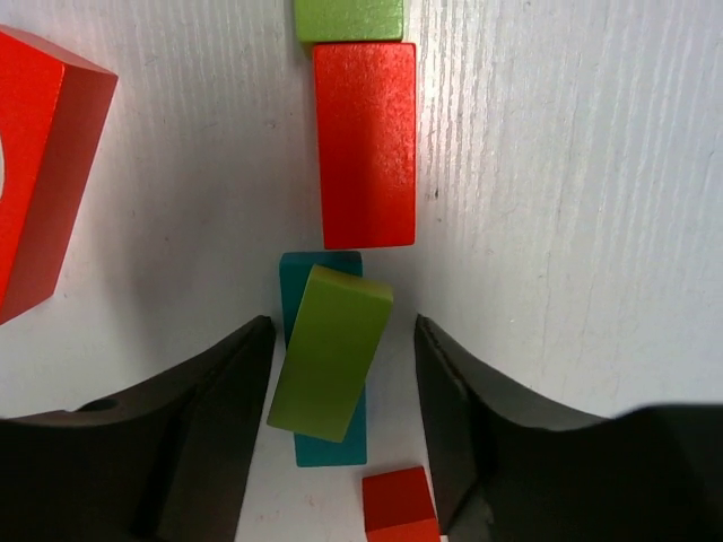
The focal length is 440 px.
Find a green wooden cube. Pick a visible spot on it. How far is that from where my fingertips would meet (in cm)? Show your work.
Where the fingertips would meet: pixel (343, 327), depth ≈ 14.9 cm
Green wooden cube: pixel (322, 19), depth ≈ 10.0 cm
Ahead = object depth - fingertip depth = 10.0 - 14.9 = -4.9 cm
Right of the fingertips ≈ -0.3 cm
Down from the fingertips ≈ -7.6 cm
Total distance = √(ahead² + right² + down²) = √((-4.9)² + (-0.3)² + (-7.6)²) = 9.0 cm
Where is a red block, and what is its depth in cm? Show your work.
Position in the image: (365, 79)
Opposite edges: (364, 43), (367, 246)
Apparent size = √((367 - 364)² + (246 - 43)²) = 203 px
Physical size ≈ 4.9 cm
Depth = focal length · physical size / apparent size = 440 · 4.9 / 203 = 10.6 cm
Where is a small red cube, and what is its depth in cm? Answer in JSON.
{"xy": [398, 499], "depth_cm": 16.0}
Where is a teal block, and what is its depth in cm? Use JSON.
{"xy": [314, 452], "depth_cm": 15.5}
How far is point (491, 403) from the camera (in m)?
0.077
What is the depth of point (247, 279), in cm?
14.6
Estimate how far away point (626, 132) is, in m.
0.135
